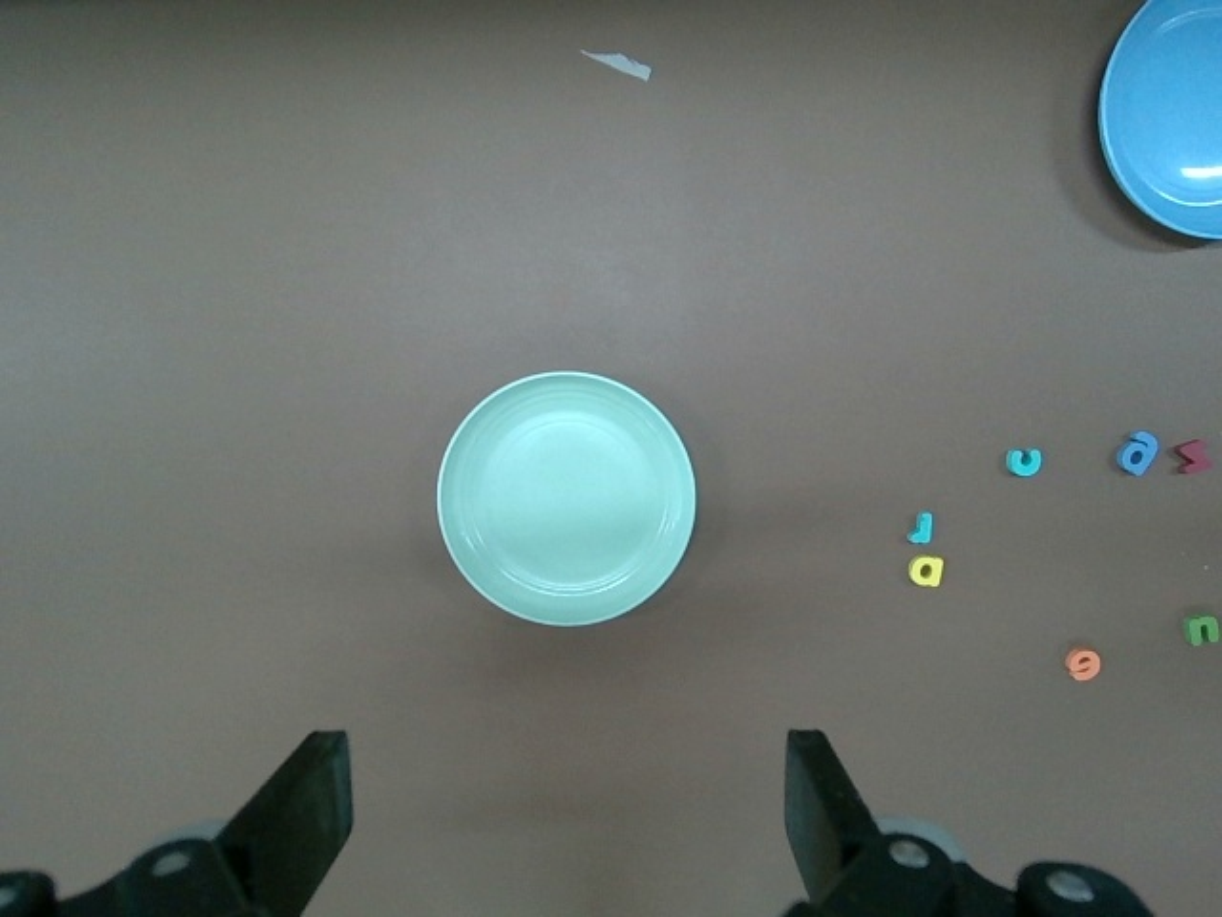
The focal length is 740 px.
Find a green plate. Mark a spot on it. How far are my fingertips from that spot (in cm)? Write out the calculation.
Where the fingertips would meet: at (570, 746), depth ≈ 16.4 cm
Green plate: at (566, 486), depth ≈ 58.6 cm
Ahead = object depth - fingertip depth = 58.6 - 16.4 = 42.2 cm
Right of the fingertips ≈ -3.0 cm
Down from the fingertips ≈ -4.7 cm
Distance = sqrt(ahead^2 + right^2 + down^2) = sqrt(42.2^2 + (-3.0)^2 + (-4.7)^2) = 42.6 cm
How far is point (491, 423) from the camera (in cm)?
57.2
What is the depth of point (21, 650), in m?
0.601
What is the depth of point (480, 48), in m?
0.552
